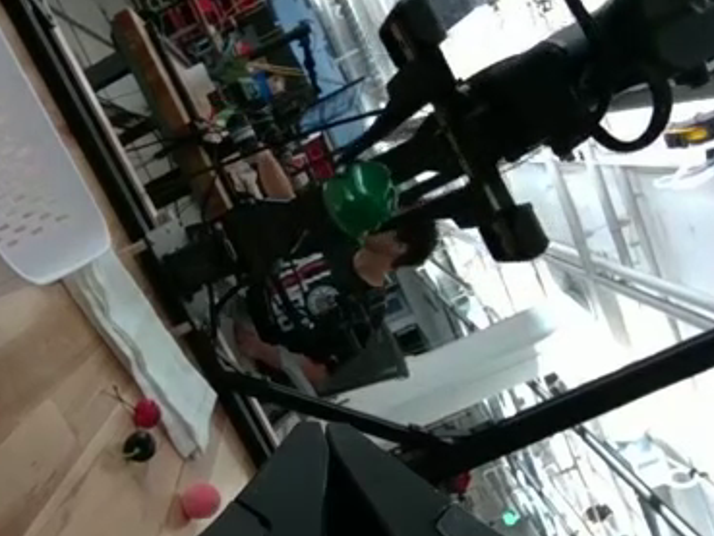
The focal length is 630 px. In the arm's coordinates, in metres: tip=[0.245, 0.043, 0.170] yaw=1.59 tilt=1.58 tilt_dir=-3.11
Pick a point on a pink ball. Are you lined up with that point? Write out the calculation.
Pink ball: pixel (202, 496)
Going straight down, the gripper lands: left of the picture
Error right in the picture: about 0.178 m
Error up in the picture: about 0.361 m
Picture right, in the arm's axes = (cos(yaw), sin(yaw)) = (cos(1.59), sin(1.59)) = (-0.019, 1.000)
Picture up, in the arm's axes = (-sin(yaw), cos(yaw)) = (-1.000, -0.019)
Move = error right * picture right + error up * picture up = 0.178 * (-0.019, 1.000) + 0.361 * (-1.000, -0.019) = (-0.364, 0.171) m
Goal = tip + move = (0.245, 0.043) + (-0.364, 0.171) = (-0.119, 0.214) m
Distance to move = sqrt((-0.364)^2 + 0.171^2) = 0.402 m
Lined up (within 0.02 m)? 0.402 >= 0.02, so no
